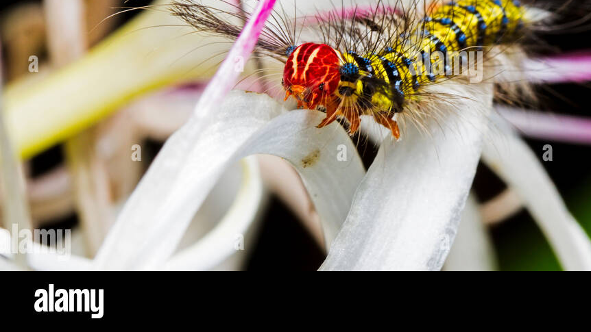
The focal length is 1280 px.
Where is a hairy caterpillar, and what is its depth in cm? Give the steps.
Pixel: (397, 44)
Endpoints: (196, 28), (544, 14)
Apparent size = √((544 - 196)² + (28 - 14)²) = 348 px
Real size ≈ 3.2 cm
Distance = focal length × real size / apparent size = 1280 × 3.2 / 348 = 11.8 cm
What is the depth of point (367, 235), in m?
0.10
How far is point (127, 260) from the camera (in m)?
0.10
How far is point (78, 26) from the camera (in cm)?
14.0
